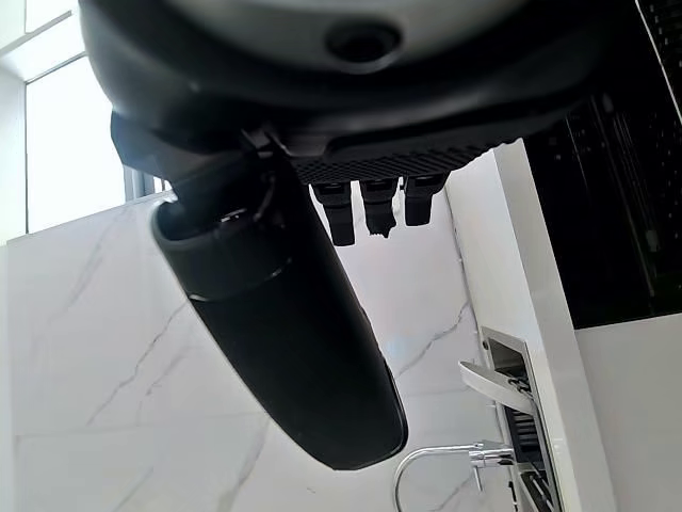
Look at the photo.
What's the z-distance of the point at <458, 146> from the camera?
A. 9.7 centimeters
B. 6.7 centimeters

B

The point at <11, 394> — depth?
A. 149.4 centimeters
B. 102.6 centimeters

B

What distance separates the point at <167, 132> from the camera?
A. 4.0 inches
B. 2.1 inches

B

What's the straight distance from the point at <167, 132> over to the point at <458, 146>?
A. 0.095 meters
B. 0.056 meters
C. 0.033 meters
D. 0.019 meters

B

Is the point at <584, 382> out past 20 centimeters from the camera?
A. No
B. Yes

B

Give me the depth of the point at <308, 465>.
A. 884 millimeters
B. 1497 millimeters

A

